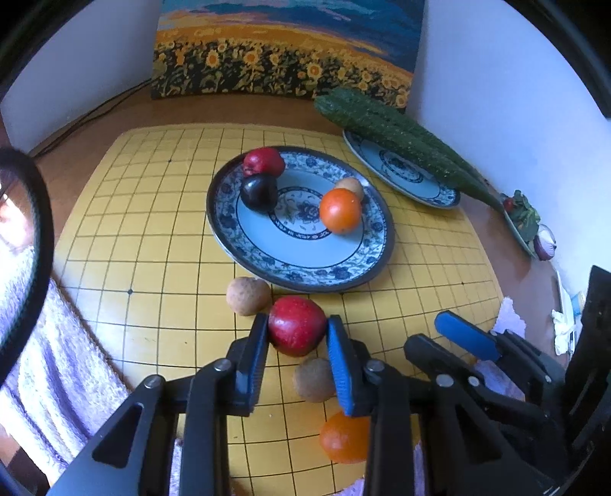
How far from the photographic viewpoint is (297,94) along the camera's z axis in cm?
33.2

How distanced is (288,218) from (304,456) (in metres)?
0.163

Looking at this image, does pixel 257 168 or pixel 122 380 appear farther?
pixel 257 168

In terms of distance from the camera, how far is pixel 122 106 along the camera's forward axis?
246mm

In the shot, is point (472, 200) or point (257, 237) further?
point (472, 200)

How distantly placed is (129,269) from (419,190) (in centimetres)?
30.1

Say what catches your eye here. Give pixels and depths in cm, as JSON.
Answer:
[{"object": "yellow grid mat", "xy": [153, 237], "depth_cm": 14.6}, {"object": "red apple", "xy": [296, 324], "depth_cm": 10.6}, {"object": "fruit plate", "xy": [229, 233], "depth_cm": 15.1}, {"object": "orange", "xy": [344, 439], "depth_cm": 8.6}, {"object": "brown fruit", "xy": [248, 296], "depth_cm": 11.9}]

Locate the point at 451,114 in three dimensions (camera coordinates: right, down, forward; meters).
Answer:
(0.361, -0.336, 0.372)

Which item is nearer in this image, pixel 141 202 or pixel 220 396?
pixel 220 396

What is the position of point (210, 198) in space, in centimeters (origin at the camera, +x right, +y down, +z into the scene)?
(-6.0, -4.3, 15.3)

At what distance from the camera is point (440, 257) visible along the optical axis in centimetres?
20.1

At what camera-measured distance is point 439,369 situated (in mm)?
99

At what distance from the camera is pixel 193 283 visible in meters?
0.137

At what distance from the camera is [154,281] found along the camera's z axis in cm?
13.1

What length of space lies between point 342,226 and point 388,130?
0.160 meters

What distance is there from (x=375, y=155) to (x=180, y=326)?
276mm

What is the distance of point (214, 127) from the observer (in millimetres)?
231

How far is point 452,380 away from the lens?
6.2 centimetres
